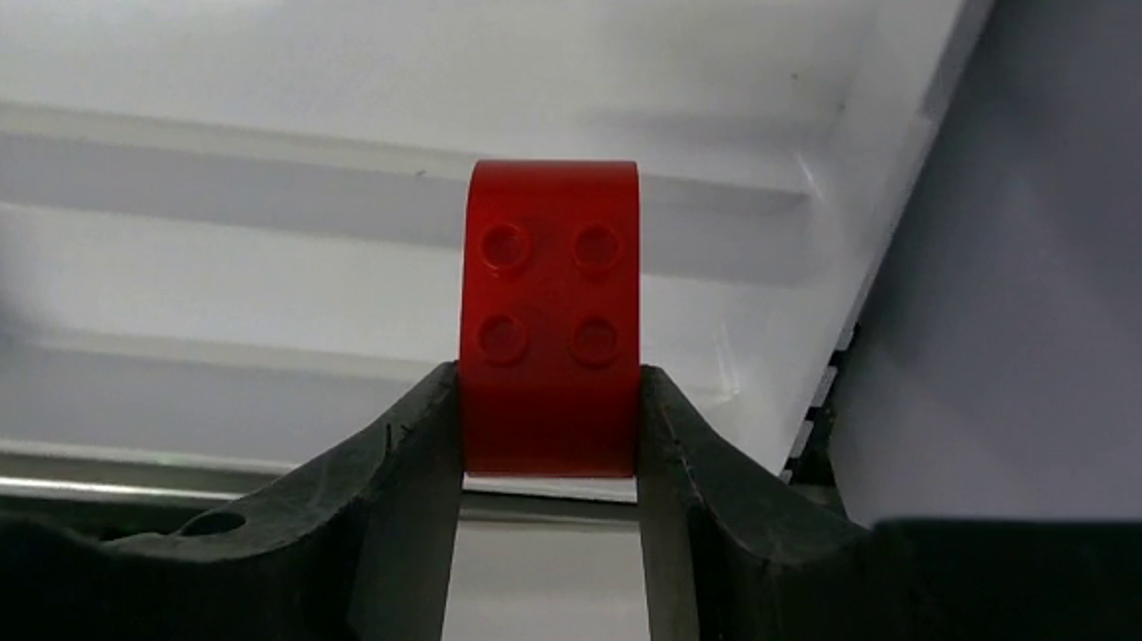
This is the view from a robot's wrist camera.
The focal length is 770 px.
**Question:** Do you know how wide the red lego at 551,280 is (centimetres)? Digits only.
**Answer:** 3.0

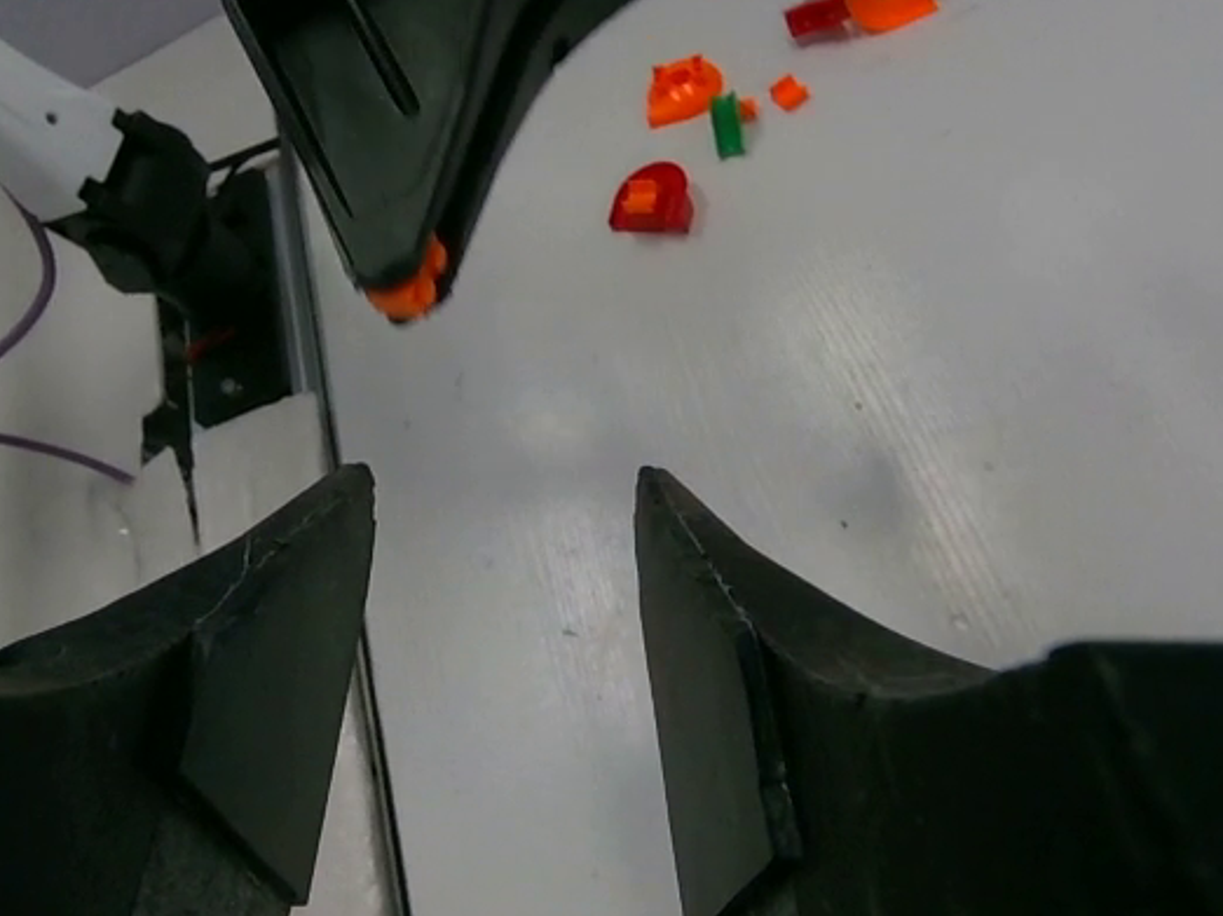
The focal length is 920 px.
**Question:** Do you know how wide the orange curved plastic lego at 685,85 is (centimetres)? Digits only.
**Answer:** 4.8

